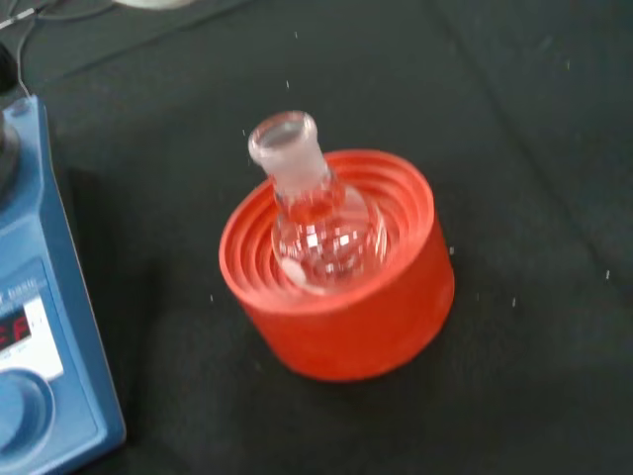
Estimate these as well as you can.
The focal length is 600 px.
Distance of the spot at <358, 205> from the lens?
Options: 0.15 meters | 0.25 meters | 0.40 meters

0.25 meters

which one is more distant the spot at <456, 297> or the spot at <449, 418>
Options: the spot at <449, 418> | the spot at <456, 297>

the spot at <456, 297>

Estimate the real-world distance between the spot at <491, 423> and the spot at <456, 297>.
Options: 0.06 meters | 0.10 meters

0.06 meters

